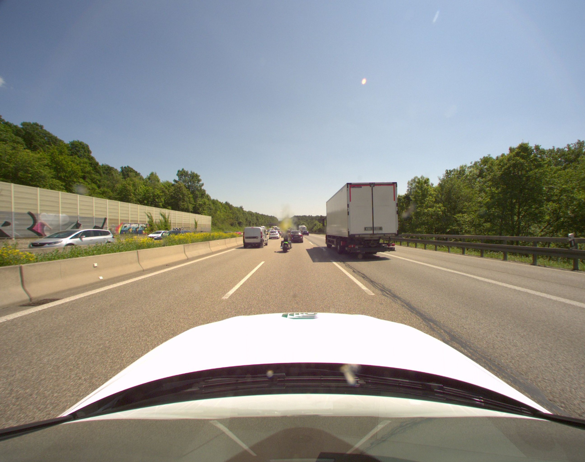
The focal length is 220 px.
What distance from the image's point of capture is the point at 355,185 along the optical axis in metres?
10.8

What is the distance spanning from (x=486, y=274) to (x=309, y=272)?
587 cm

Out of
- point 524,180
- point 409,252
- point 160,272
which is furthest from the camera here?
point 524,180

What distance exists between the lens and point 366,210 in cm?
1080

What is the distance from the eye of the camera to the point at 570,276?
22.0 ft

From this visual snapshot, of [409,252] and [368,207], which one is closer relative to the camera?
[368,207]

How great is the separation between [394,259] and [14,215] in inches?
1274

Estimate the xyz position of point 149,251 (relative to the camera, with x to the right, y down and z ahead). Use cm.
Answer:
(-617, 90, 916)

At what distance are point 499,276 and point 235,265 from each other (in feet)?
31.6

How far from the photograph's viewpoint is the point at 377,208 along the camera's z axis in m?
10.9

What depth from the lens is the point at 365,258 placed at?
11820 millimetres

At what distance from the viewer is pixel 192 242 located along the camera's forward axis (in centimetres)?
1349

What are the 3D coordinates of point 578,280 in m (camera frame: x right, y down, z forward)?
(7.99, 1.42, 6.21)

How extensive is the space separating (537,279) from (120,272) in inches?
517

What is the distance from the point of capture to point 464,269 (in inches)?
314

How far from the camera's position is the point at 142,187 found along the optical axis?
51402 mm

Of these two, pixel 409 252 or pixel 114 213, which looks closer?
pixel 409 252

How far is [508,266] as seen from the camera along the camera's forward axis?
27.9ft

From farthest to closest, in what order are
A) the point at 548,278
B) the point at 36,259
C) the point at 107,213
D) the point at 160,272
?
the point at 107,213, the point at 160,272, the point at 548,278, the point at 36,259

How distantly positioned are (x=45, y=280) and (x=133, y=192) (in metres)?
51.0

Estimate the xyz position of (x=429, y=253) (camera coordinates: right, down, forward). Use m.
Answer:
(8.09, 1.46, 13.36)

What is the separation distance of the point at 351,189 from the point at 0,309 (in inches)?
438

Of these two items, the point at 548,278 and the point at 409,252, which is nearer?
the point at 548,278
